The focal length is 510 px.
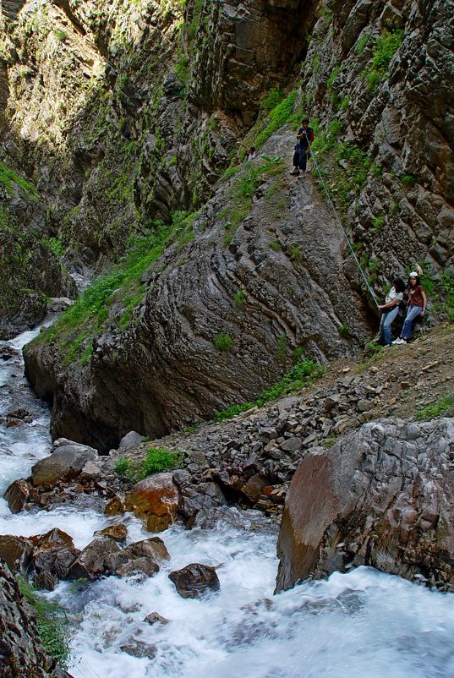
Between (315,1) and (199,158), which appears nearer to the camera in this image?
(315,1)

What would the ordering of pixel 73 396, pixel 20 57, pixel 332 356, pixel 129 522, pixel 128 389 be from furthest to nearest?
pixel 20 57 → pixel 73 396 → pixel 128 389 → pixel 332 356 → pixel 129 522

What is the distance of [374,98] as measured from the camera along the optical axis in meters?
11.2

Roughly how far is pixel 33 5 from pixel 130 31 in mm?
18022

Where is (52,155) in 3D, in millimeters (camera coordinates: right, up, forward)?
(-13852, 14559, 40750)

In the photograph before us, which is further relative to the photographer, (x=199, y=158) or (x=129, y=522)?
(x=199, y=158)

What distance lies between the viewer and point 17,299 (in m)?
26.6

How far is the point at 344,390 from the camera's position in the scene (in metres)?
8.84

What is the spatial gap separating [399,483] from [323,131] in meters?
10.8

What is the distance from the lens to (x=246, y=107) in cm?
1931

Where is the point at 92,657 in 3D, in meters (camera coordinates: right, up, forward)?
(-1.23, -2.91, 4.69)

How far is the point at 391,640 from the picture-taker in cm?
398

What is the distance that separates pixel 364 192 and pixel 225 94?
1060cm

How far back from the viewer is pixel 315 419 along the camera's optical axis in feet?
28.2

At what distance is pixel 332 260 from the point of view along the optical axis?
36.9 ft

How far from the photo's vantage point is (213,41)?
19.1 metres

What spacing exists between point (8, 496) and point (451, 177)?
32.6 feet

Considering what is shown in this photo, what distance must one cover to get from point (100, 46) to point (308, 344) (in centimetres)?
3512

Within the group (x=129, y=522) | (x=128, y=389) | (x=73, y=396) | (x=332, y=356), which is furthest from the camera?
(x=73, y=396)

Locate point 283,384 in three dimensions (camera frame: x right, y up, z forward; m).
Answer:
(1.20, -0.96, 10.88)

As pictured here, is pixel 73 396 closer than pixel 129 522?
No

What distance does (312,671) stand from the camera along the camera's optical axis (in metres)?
3.86

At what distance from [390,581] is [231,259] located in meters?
8.72
